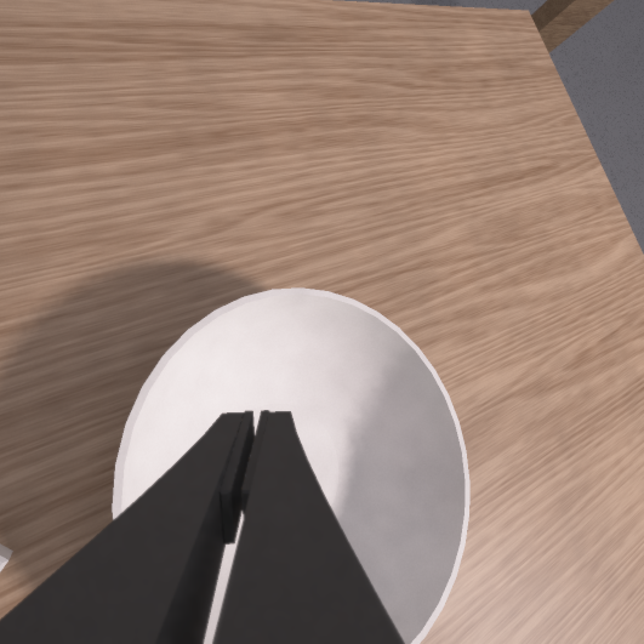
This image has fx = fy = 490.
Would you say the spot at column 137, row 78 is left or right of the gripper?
Left.
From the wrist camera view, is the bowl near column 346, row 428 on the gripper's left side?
No.
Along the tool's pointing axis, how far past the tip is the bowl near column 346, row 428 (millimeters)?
116 millimeters.
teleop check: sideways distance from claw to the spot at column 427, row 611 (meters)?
0.065 meters to the right.
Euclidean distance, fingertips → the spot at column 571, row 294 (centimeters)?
33.9 centimeters.
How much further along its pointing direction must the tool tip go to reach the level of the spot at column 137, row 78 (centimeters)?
16.2 centimeters.
